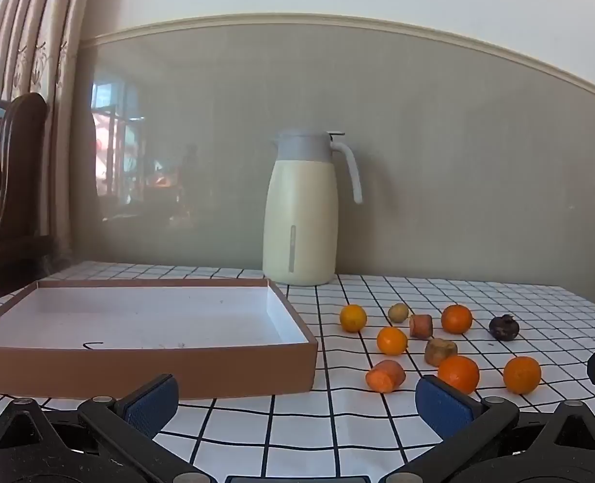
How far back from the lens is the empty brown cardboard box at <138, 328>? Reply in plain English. Its depth is about 39.3 centimeters.
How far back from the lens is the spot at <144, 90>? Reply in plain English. Its depth is about 73.5 centimeters.
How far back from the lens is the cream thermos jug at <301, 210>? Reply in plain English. Its depth is about 61.6 centimeters.
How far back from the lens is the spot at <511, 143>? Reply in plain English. Its depth is about 72.8 centimeters.
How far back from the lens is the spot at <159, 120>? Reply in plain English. Its depth is about 74.5 centimeters.
